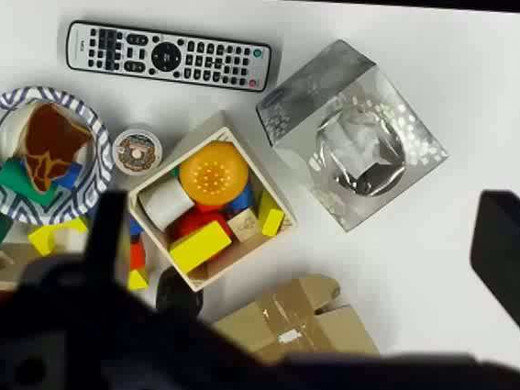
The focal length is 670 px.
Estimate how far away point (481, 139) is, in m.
0.711
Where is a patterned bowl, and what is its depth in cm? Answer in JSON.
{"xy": [74, 202], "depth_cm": 70.0}
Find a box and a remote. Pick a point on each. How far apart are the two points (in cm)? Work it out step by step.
Box: pixel (335, 110), depth ≈ 58.2 cm
Remote: pixel (119, 50), depth ≈ 67.5 cm
Gap in the image plane ≈ 20.5 cm
Depth gap = 67.5 - 58.2 = 9.3 cm
Distance = sqrt(gap in the image plane^2 + depth gap^2) = sqrt(20.5^2 + 9.3^2) = 22.5 cm
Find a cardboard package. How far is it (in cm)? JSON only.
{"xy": [282, 326], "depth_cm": 73.1}
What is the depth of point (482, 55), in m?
0.685
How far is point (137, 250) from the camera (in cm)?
72.8
